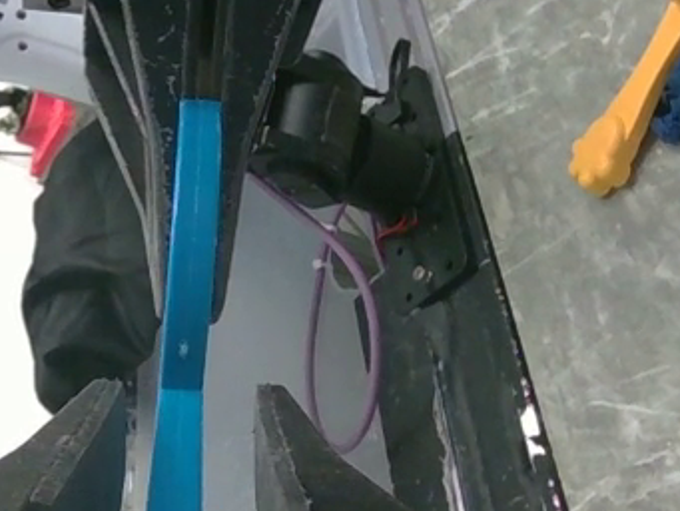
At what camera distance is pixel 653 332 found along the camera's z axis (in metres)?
0.460

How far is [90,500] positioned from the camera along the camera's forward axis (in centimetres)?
11.0

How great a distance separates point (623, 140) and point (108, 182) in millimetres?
617

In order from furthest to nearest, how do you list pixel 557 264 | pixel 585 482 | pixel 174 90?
pixel 557 264
pixel 585 482
pixel 174 90

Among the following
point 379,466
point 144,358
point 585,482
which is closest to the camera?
point 585,482

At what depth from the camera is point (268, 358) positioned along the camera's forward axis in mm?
739

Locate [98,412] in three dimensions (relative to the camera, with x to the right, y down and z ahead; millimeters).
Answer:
(-35, 23, 121)

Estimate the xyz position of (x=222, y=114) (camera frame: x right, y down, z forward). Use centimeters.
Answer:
(-2.6, -3.0, 18.8)

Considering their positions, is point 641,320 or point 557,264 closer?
point 641,320

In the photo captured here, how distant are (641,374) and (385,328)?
0.682 feet

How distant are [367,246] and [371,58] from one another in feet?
0.593

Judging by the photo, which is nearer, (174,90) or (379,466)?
(174,90)

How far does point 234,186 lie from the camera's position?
19.3cm

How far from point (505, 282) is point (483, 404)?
0.077 metres

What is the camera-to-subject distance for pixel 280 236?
78.5cm

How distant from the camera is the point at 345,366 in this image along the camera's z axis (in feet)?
2.154

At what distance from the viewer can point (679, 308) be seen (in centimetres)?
45.2

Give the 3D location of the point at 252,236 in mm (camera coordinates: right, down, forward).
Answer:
(-86, -18, 824)

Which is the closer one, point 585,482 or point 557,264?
point 585,482

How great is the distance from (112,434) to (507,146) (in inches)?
19.49

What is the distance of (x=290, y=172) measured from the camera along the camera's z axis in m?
0.561

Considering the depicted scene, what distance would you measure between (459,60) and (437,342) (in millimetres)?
219

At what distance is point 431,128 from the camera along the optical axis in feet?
2.144
